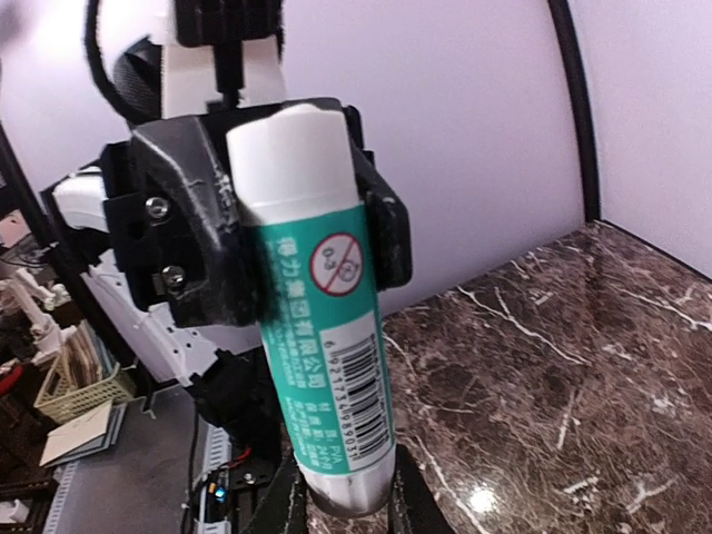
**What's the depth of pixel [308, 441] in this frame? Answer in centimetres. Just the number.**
7.4

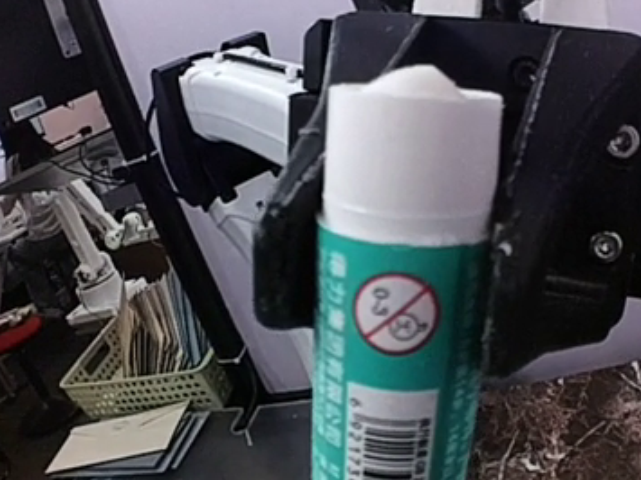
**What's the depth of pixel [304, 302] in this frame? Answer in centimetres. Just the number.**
8.1

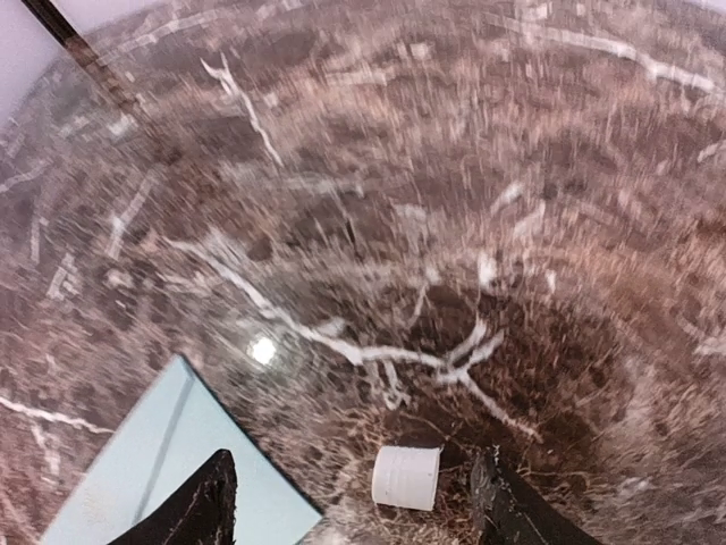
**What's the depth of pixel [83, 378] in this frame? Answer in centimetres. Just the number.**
20.1

